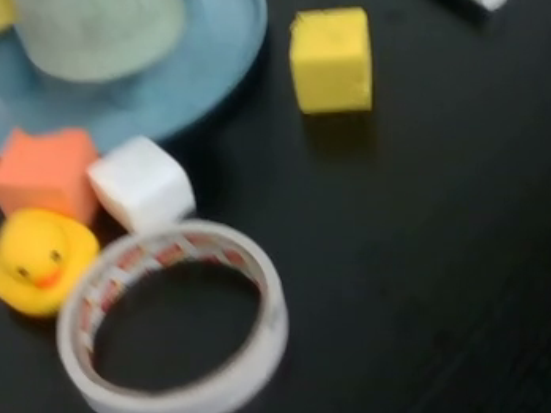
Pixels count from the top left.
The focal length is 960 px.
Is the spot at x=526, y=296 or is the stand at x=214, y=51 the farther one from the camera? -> the stand at x=214, y=51
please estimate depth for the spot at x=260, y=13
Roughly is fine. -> 538 mm
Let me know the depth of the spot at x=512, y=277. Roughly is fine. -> 403 mm
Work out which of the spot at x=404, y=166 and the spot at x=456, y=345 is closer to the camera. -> the spot at x=456, y=345
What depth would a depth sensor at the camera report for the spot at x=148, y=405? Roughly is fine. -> 373 mm
